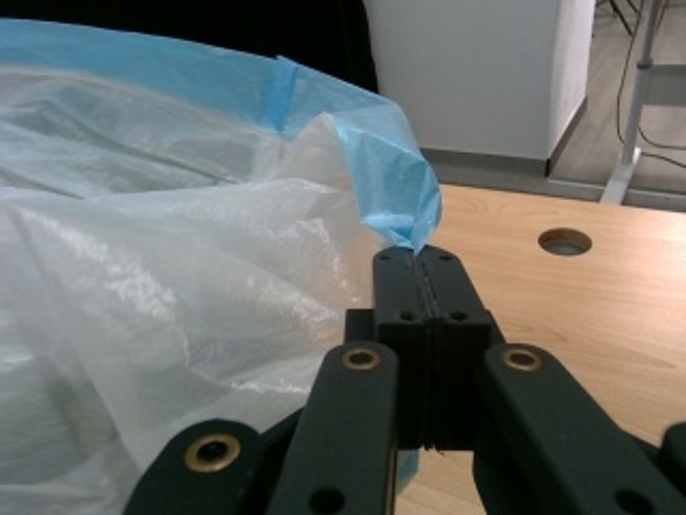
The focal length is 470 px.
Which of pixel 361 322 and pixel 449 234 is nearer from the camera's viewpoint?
pixel 361 322

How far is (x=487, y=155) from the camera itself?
6.138ft

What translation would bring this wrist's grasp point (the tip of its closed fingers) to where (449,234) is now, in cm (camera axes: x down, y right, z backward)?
(-3.0, 9.6, -37.5)

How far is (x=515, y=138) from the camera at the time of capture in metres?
1.77

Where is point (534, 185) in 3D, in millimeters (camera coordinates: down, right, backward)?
(-274, 734, -1736)

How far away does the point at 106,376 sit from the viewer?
12.7 cm

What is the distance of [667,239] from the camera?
41.6 cm

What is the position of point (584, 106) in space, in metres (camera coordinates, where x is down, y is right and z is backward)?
(-0.733, 1.170, -2.181)

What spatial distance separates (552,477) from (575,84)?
2270 millimetres

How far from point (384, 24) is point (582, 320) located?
1.71 metres

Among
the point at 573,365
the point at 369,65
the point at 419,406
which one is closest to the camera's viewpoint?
the point at 419,406

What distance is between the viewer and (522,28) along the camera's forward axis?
1544 millimetres

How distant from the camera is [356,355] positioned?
0.07 m

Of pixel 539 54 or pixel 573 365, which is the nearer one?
pixel 573 365

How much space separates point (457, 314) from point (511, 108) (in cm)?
183.7

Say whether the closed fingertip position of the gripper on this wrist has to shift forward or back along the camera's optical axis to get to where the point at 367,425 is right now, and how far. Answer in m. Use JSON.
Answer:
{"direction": "back", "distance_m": 0.056}

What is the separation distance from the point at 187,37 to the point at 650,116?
1.97 m

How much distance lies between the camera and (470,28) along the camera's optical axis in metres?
1.63

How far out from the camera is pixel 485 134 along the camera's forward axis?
1.82 m

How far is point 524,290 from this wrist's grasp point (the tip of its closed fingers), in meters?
0.32

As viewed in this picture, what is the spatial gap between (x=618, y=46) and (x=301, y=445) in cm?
370.7

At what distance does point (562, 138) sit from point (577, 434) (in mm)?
2108

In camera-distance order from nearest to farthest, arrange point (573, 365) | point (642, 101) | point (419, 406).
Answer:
point (419, 406), point (573, 365), point (642, 101)

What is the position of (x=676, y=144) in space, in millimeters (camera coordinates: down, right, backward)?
(-458, 1356, -1802)

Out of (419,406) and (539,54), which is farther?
(539,54)

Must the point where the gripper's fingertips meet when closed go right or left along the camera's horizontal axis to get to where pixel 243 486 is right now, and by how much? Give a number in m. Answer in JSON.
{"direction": "left", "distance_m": 0.027}

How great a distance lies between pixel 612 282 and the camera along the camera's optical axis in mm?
384
